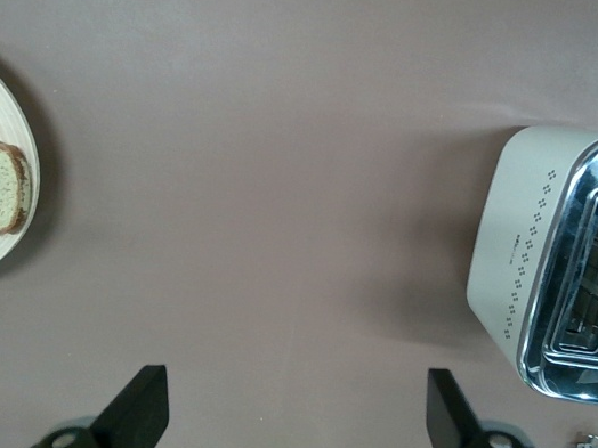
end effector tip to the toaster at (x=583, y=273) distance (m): 0.353
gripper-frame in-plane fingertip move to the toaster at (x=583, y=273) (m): right 0.252, then down 0.022
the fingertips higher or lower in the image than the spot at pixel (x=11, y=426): higher
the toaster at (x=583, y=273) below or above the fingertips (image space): above
